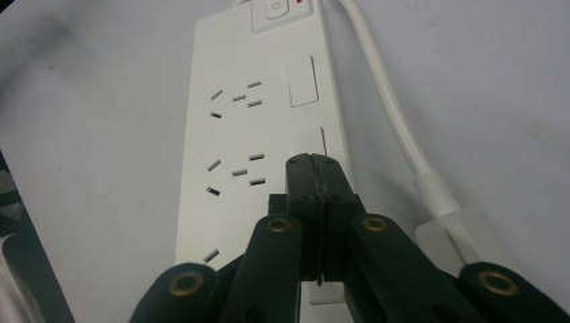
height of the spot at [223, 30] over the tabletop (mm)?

24 millimetres.

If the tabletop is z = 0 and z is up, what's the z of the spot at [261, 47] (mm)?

25 millimetres.

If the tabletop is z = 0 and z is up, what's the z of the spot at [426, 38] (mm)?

0 millimetres.

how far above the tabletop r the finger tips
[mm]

39 millimetres.

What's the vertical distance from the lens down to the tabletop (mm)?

142 millimetres.

